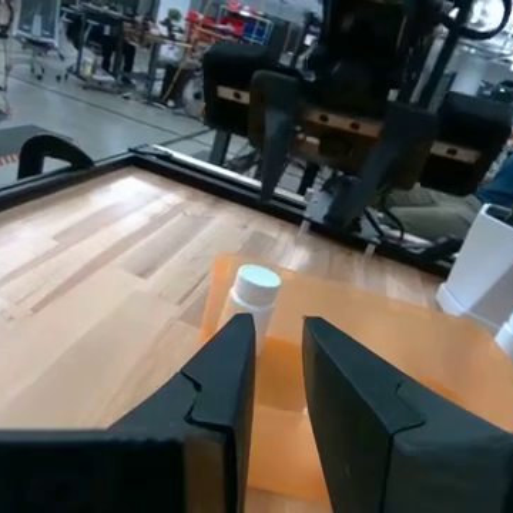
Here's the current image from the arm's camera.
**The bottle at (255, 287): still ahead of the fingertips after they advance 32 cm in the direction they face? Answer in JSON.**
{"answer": false}

